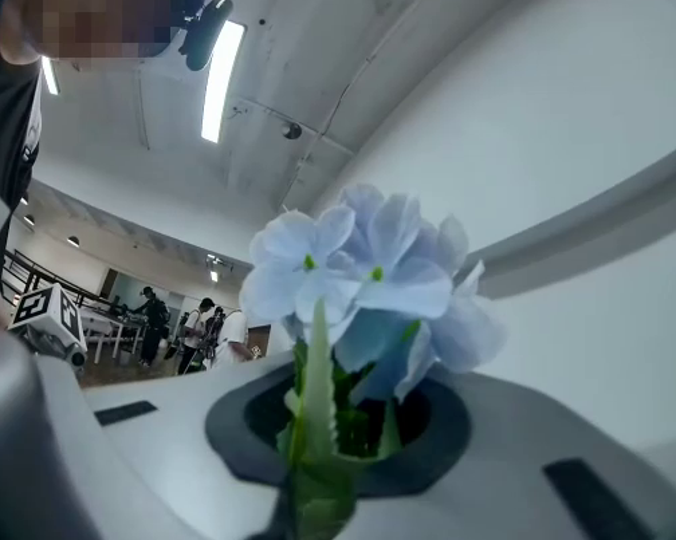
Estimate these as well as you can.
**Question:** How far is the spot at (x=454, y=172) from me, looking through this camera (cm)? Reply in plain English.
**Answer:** 78.4 centimetres or so.

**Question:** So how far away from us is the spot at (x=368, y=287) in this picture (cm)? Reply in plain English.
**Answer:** Its depth is about 8.2 centimetres.

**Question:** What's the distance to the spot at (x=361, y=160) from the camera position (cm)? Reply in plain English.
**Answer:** I'd estimate 178.9 centimetres.

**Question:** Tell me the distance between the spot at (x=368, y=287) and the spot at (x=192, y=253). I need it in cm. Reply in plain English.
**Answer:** That's roughly 581.7 centimetres.

